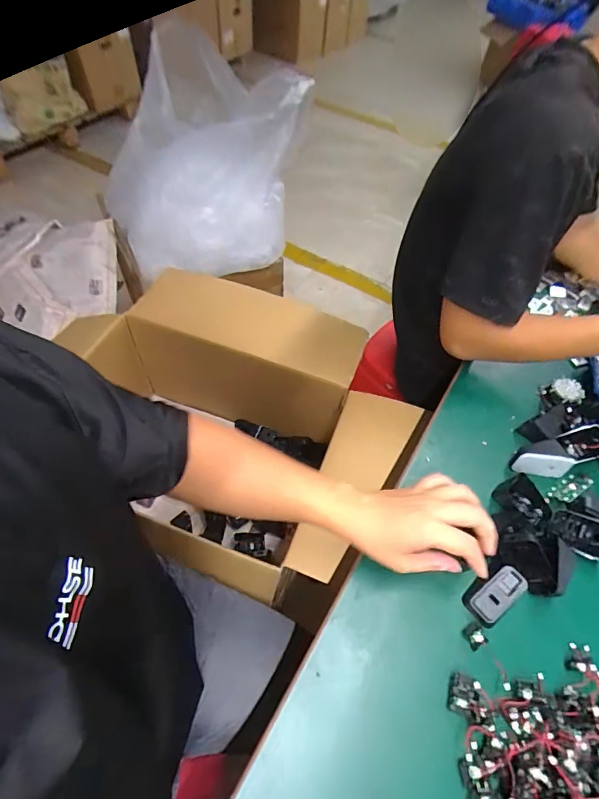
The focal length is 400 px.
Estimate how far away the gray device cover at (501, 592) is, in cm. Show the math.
Opposite edges: (476, 617), (520, 573)
Actual span: about 7.0 cm
Span in the image = sqrt((520 - 476)^2 + (617 - 573)^2) = 62 px
Distance from the camera = focal length * actual span / span in the image = 400 * 7.0 / 62 = 45.2 cm
